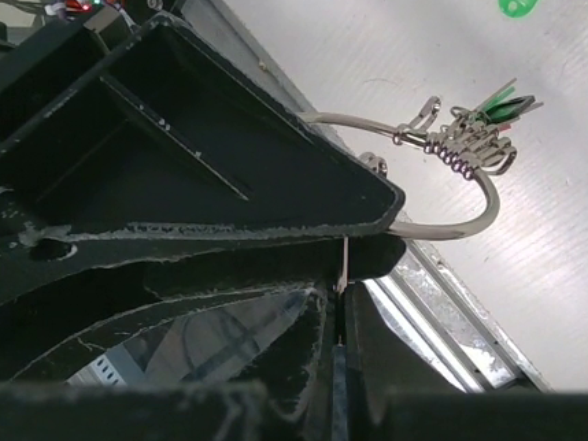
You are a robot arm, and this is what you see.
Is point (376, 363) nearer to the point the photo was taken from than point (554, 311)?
yes
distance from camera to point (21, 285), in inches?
5.2 inches
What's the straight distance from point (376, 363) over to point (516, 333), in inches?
13.2 inches
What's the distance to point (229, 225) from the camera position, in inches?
5.1 inches
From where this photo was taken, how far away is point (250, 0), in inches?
16.7 inches
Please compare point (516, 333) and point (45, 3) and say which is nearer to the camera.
point (516, 333)
